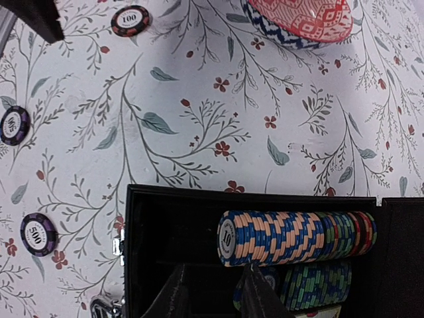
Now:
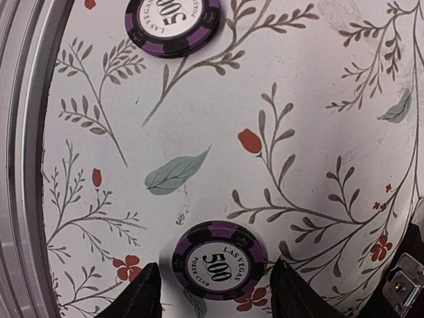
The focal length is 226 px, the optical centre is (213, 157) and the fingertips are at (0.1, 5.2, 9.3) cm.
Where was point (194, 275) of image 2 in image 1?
[28, 241]
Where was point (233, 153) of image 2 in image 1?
[35, 181]
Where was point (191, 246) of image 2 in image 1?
[24, 224]
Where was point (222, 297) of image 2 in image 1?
[41, 253]
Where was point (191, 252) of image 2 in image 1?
[25, 227]
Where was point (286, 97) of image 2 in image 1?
[50, 152]
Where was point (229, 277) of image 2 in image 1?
[40, 240]
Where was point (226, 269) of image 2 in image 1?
[38, 235]
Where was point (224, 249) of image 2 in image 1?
[35, 224]
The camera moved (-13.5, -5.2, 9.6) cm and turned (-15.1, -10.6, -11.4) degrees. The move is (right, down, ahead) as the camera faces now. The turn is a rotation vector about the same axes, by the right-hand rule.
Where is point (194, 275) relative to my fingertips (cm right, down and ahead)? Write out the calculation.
Same point in image 1: (28, 241)
Lens distortion: too large to triangulate
Depth by eye ≈ 9.0 cm
Right of the camera ≈ -0.8 cm
Down from the camera ≈ 5.2 cm
Offset = (right, down, depth) − fingertips = (-0.8, 5.2, 9.0) − (0.1, 5.2, 9.3) = (-0.9, 0.0, -0.3) cm
Between the fingers? yes
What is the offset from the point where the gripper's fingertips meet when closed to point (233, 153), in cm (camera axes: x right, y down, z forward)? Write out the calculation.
Same point in image 1: (35, 181)
Lens distortion: too large to triangulate
Depth by eye ≈ 8.9 cm
Right of the camera = (x − centre x) × depth ÷ focal length = (233 − 213) × 8.9 ÷ 226 = 0.8 cm
Down from the camera = (y − centre y) × depth ÷ focal length = (153 − 157) × 8.9 ÷ 226 = -0.2 cm
Offset = (right, down, depth) − fingertips = (0.8, -0.2, 8.9) − (0.1, 5.2, 9.3) = (0.7, -5.4, -0.4) cm
Between the fingers? no
